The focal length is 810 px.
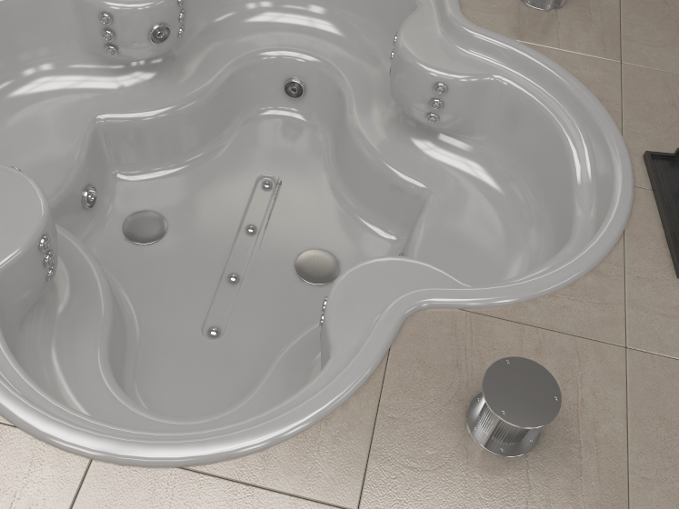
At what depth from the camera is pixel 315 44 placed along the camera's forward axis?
2910mm

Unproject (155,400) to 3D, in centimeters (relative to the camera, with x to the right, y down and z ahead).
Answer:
(-52, 41, 226)

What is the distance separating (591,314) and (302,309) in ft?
3.18

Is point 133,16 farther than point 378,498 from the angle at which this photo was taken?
Yes

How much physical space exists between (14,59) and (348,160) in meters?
1.12

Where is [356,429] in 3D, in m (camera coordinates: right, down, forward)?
(0.03, 0.34, 1.57)

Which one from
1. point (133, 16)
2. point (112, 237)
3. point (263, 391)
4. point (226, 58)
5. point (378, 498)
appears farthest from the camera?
point (226, 58)

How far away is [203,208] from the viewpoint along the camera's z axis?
2.71m

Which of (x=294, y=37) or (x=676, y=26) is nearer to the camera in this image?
(x=676, y=26)

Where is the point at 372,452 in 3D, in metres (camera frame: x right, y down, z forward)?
(0.06, 0.38, 1.55)

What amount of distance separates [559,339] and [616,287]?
218mm

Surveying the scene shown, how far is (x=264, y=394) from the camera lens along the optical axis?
2035 mm

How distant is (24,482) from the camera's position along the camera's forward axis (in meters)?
1.44

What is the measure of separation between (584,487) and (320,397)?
534 millimetres

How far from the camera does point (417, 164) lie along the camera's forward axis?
2.59 metres

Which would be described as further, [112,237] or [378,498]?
[112,237]

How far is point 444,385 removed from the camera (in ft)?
5.42

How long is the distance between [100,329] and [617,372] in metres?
1.28

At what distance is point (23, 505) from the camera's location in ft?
4.64

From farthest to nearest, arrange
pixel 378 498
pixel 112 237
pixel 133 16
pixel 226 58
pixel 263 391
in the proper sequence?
pixel 226 58, pixel 112 237, pixel 133 16, pixel 263 391, pixel 378 498

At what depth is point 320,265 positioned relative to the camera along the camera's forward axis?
8.53 feet

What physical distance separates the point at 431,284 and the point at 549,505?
56 centimetres

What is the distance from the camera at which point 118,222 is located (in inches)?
104
